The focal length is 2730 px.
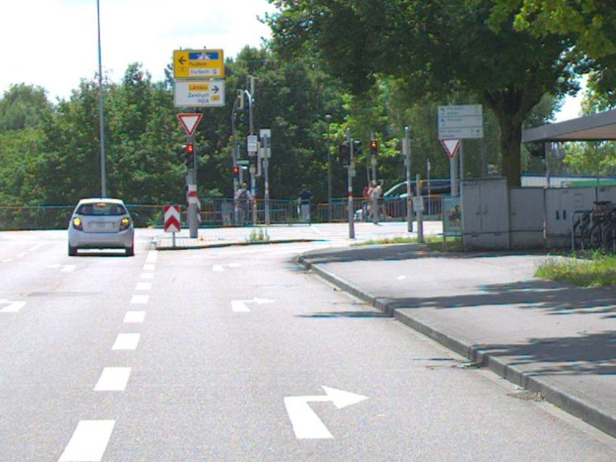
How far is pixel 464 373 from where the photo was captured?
2428 cm

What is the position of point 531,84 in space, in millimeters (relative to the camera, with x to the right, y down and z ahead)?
(5260, -3415, 64408)

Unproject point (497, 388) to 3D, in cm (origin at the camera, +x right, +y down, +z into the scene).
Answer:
(156, 129, 2242)

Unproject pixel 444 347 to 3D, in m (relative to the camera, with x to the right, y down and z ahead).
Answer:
(1.41, 1.20, 28.34)

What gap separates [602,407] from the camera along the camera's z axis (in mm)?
19354

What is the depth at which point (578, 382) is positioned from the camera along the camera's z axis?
21443mm

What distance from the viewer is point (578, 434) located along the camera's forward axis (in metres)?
18.2

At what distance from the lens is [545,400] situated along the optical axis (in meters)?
21.0

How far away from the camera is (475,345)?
2826cm

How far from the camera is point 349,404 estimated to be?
20867 mm

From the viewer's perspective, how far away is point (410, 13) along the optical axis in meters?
60.9

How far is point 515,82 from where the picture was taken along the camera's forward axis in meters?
63.8

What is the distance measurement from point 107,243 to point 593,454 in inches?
2172
